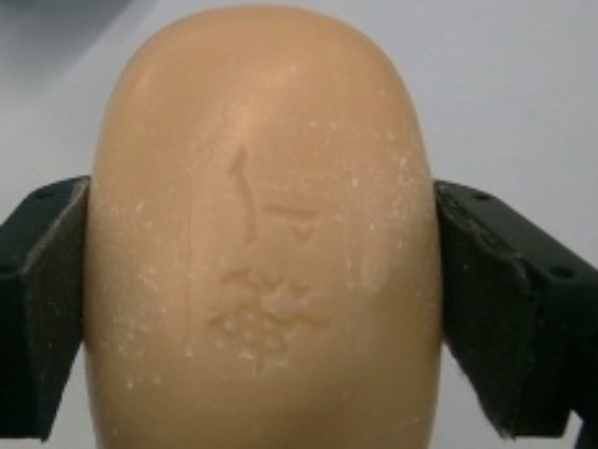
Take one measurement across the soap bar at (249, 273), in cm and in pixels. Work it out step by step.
Physical span ≈ 5.6 cm
Edges: (86, 273), (439, 273)
Apparent span = 439 − 86 = 353 px
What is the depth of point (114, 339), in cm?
8.2
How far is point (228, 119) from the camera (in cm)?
8.3
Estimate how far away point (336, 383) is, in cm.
7.7
